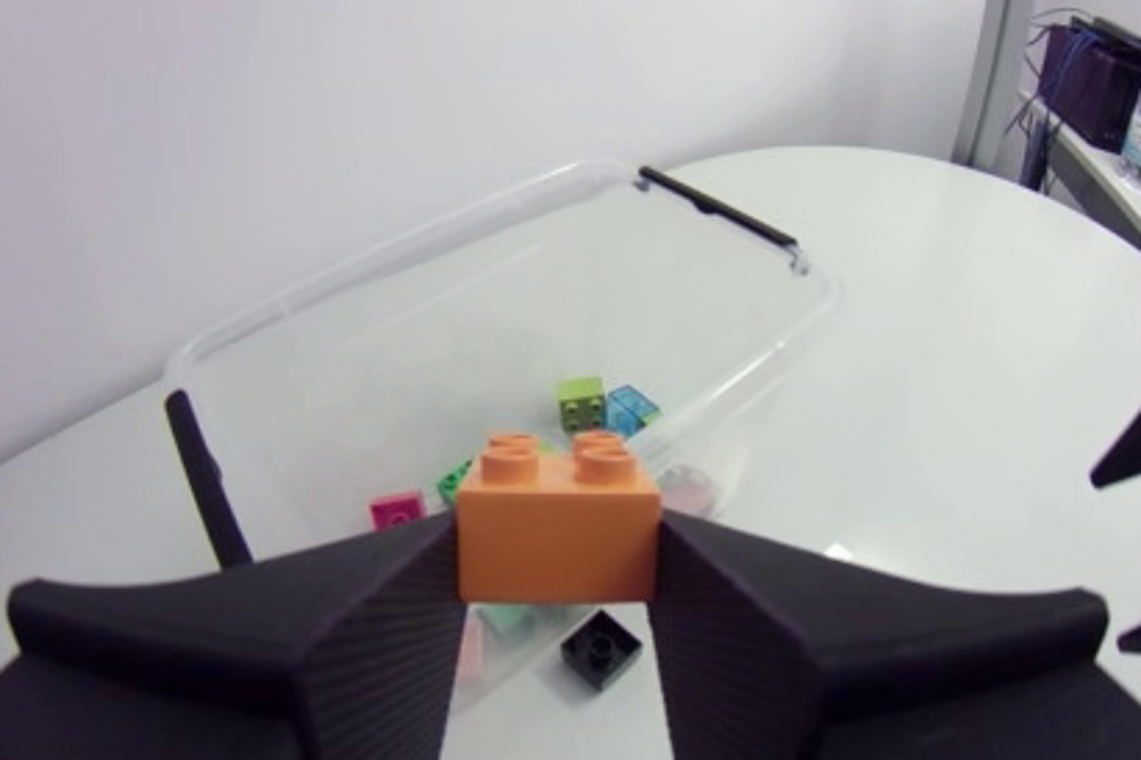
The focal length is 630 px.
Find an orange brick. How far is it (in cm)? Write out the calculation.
Position in the image: (562, 511)
Endpoints: (456, 515), (659, 515)
Size in pixels = 659 − 456 = 203 px
Physical size ≈ 3.2 cm
Depth = focal length × physical size ÷ size in pixels = 630 × 3.2 ÷ 203 = 9.9 cm
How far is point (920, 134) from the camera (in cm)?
109.4
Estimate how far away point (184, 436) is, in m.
0.219
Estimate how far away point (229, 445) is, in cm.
25.4
